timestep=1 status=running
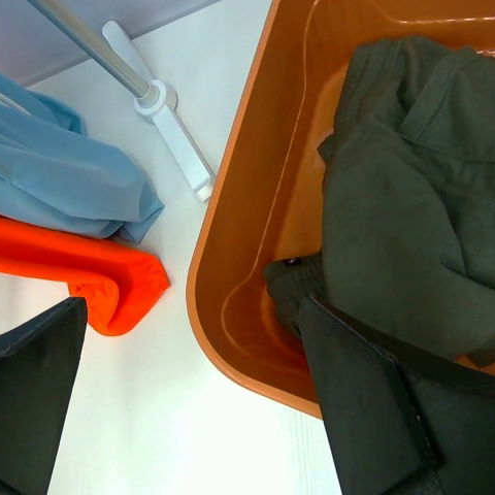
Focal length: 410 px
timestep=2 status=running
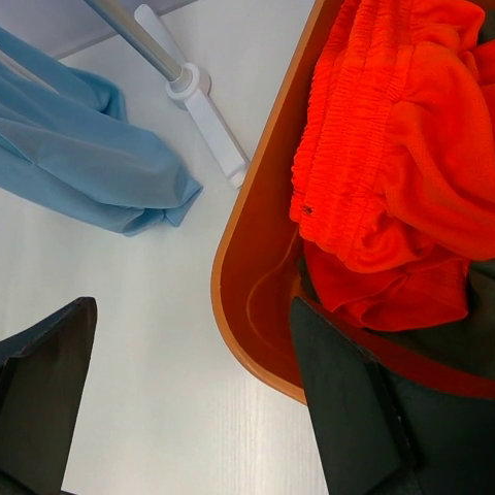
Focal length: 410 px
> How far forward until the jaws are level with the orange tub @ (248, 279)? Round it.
5 inches.
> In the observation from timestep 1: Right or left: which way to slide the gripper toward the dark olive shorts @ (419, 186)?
Right.
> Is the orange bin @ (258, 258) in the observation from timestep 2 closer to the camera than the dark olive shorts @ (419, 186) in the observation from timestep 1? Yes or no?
No.
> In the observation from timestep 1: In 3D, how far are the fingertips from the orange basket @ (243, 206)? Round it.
9 inches.
